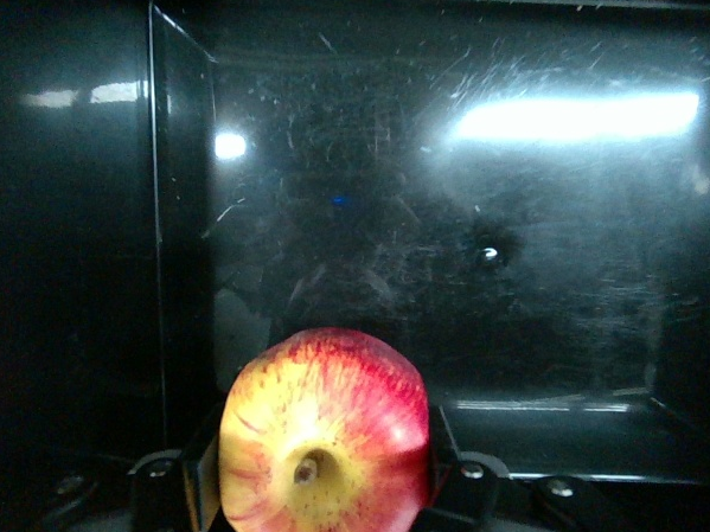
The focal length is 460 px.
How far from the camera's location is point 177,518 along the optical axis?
0.089m

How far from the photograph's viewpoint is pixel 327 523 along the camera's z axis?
0.400ft

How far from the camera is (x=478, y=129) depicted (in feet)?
0.646

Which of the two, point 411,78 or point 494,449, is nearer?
point 411,78

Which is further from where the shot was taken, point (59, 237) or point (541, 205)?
point (541, 205)

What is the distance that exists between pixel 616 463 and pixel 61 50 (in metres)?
0.286

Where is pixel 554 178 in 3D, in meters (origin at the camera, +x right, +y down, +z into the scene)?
(0.087, -0.038, 0.200)

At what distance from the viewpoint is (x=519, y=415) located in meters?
0.219

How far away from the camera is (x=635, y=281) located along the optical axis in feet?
0.681

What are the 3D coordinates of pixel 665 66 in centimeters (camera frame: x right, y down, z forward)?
(13.1, -8.4, 19.3)

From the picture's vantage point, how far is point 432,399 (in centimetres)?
21.8

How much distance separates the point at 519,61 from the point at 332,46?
0.259ft

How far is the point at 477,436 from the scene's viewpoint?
0.725 feet

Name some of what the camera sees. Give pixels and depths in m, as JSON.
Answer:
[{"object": "apple", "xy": [324, 443], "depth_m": 0.122}]

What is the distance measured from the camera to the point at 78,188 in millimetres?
151

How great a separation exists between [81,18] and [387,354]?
146 millimetres

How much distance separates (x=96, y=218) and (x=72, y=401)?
0.062m

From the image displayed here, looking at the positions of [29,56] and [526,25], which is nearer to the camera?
[29,56]
